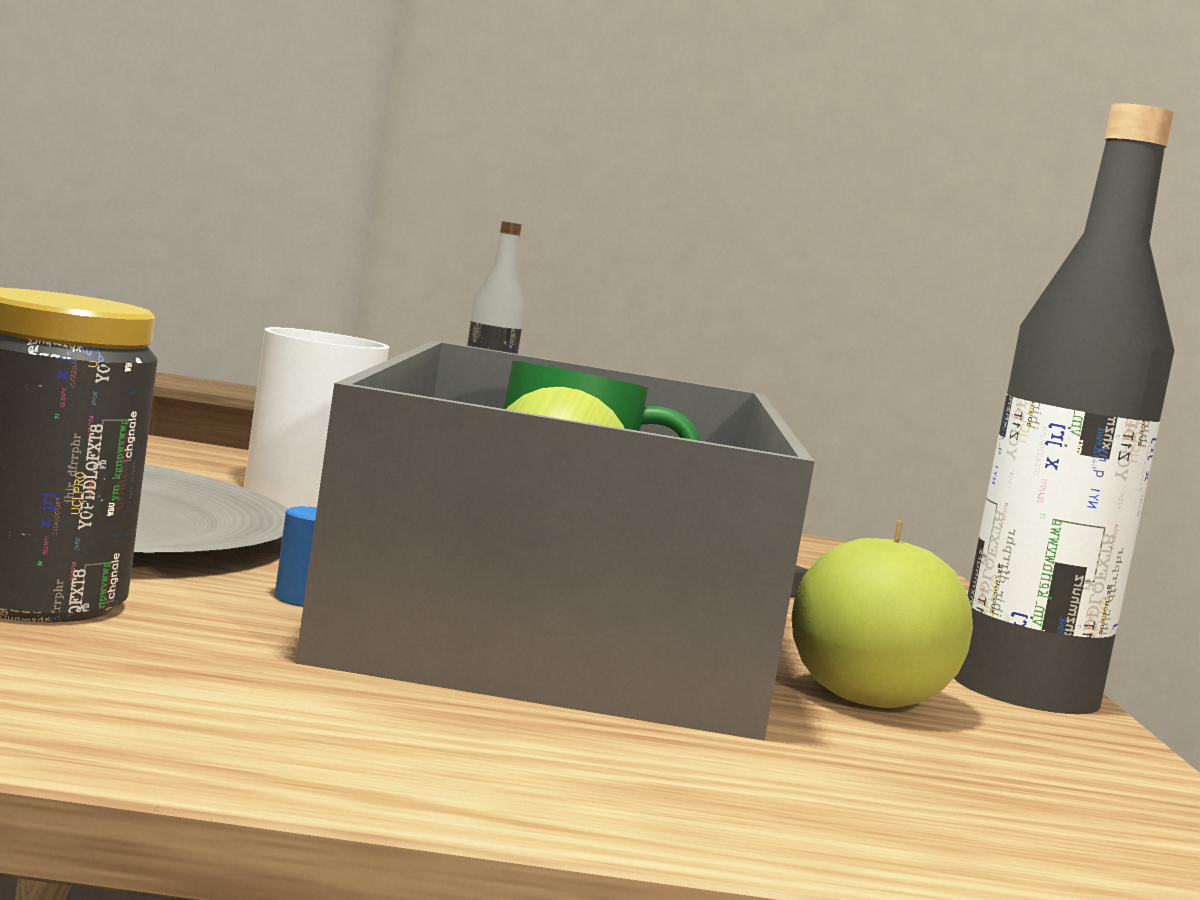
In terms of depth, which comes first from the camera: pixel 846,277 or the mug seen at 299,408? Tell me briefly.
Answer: The mug seen at 299,408.
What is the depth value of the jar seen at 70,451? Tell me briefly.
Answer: About 65.9 cm from the camera.
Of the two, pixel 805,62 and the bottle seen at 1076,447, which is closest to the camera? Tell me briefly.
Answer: The bottle seen at 1076,447, I think.
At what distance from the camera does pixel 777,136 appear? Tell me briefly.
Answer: Roughly 378.2 cm.
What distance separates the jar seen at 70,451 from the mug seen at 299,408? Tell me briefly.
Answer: Roughly 33.1 cm.
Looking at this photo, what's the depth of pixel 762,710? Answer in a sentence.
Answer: The depth is 66.8 cm.
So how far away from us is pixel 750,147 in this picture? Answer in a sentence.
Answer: It's 383.0 cm away.
